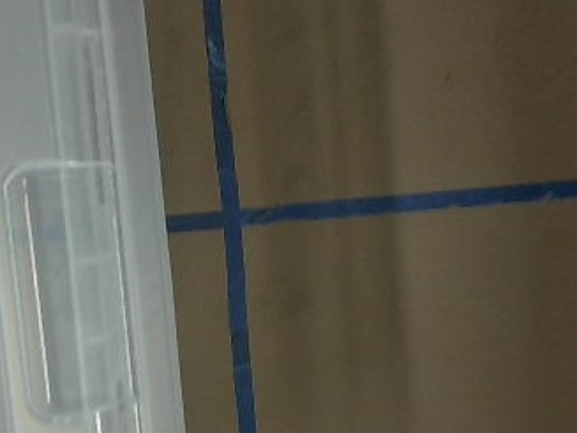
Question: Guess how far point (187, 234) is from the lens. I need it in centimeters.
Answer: It's roughly 45.4 cm from the lens.

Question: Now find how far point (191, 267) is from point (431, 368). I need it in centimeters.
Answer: Estimated: 14.7 cm.

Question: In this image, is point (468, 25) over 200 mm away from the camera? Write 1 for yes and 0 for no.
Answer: 1

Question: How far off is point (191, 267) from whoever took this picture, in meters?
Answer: The camera is 0.456 m from point (191, 267).

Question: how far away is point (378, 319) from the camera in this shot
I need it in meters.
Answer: Point (378, 319) sits about 0.466 m away.

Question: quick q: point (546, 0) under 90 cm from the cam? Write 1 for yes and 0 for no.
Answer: 1

